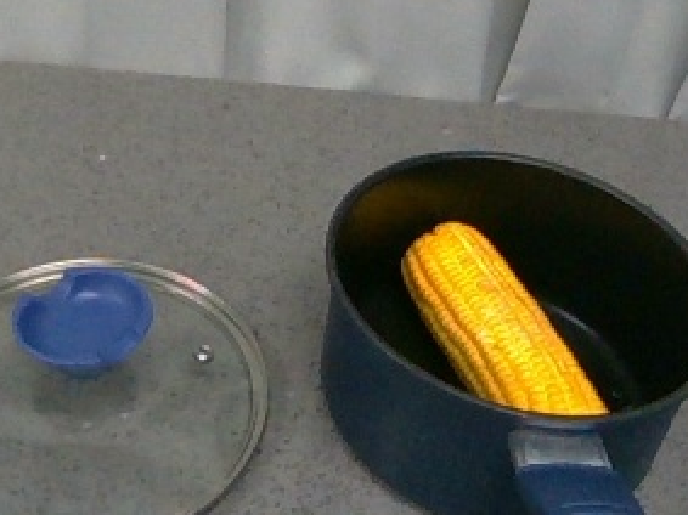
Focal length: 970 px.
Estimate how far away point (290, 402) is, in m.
0.465
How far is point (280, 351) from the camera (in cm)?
49.3
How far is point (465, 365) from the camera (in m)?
0.429
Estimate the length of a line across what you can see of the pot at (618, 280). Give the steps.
Real size: about 13.4 cm
Opposite edges: (342, 434), (665, 430)
Size in pixels = sqrt((665 - 342)^2 + (434 - 430)^2) = 323 px
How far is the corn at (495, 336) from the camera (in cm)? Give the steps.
Real size: about 4.6 cm
Opposite edges: (455, 365), (538, 307)
Size in pixels = sqrt((538 - 455)^2 + (365 - 307)^2) = 101 px
Depth = focal length * real size / size in pixels = 970 * 4.6 / 101 = 44.2 cm
